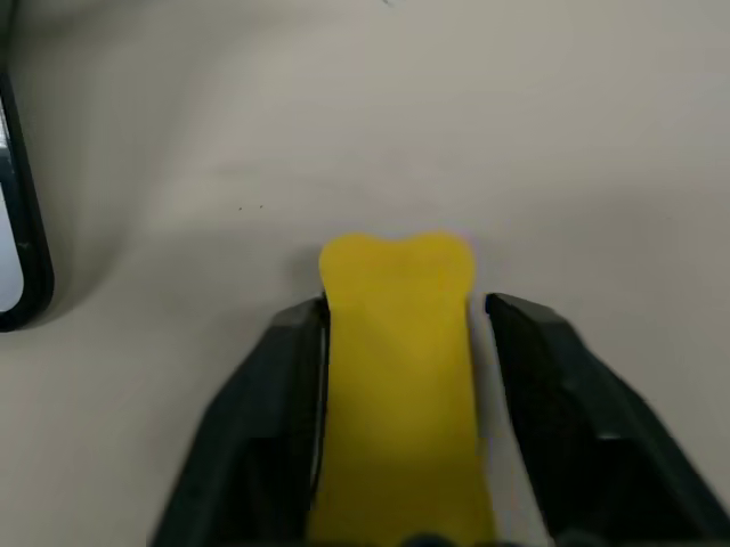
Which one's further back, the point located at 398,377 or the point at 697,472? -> point located at 398,377
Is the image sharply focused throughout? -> No, the image is rather soft, with the dark gripper fingers near the bottom appearing blurred.
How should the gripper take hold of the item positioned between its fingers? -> Close both fingers gently on its sides.
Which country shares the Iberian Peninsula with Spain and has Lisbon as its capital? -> Portugal shares the Iberian Peninsula with Spain and has Lisbon as its capital.
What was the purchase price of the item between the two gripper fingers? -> The photo cannot show its price.
